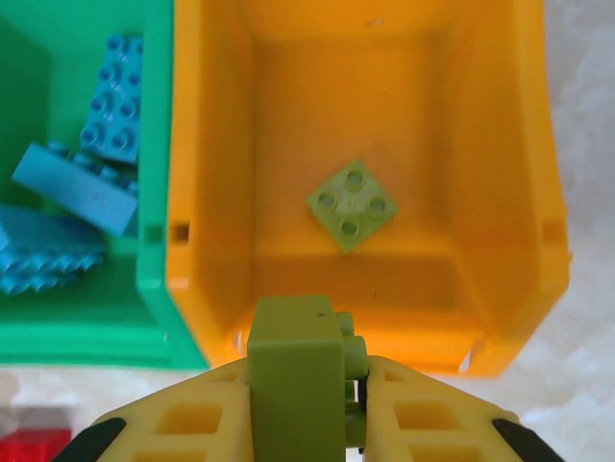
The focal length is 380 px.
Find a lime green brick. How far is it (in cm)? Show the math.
Pixel: (296, 356)
Edge pixels: (248, 379), (345, 379)
Size in the image = 345 − 248 = 97 px
Real size ≈ 1.9 cm
Distance from the camera = focal length × real size / size in the image = 380 × 1.9 / 97 = 7.4 cm
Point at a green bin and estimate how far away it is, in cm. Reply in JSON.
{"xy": [86, 327], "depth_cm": 15.7}
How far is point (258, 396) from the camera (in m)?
0.073
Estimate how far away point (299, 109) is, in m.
0.197
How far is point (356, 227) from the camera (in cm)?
17.1
